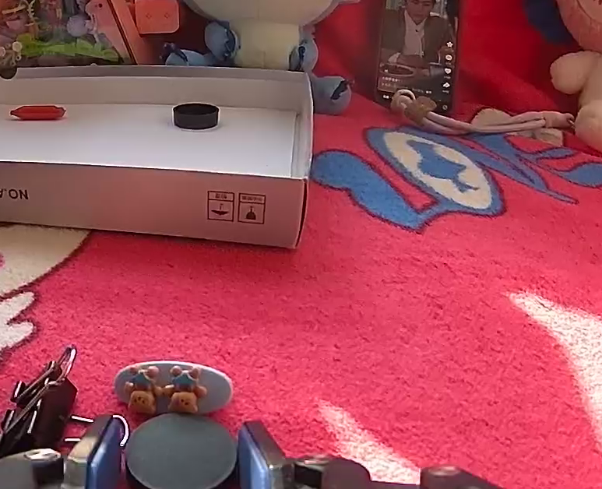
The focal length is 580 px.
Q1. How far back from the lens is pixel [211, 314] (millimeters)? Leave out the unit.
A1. 227

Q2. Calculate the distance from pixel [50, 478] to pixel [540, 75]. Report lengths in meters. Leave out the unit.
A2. 0.581

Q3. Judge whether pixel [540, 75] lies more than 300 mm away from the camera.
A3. yep

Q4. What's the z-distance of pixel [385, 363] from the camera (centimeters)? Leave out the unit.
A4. 21.1

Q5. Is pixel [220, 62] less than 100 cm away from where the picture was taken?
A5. yep

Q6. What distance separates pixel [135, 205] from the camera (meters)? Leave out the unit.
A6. 0.262

